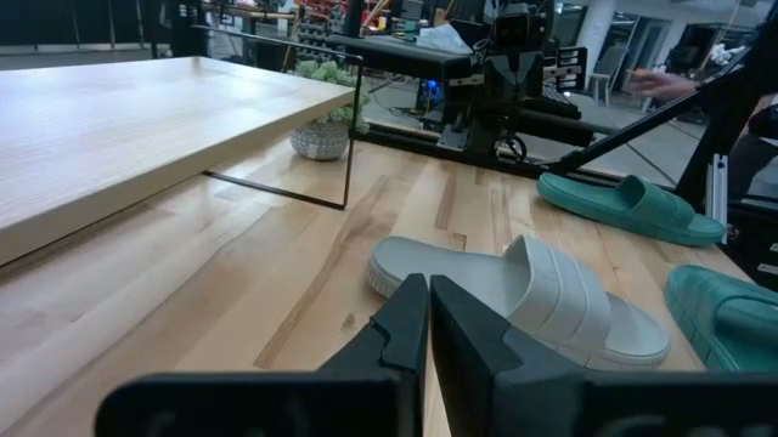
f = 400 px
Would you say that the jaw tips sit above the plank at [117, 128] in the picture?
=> no
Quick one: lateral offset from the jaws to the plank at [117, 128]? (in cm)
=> 19.3 cm left
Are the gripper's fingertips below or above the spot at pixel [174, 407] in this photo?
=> above
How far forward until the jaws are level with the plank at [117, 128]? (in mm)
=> 166 mm
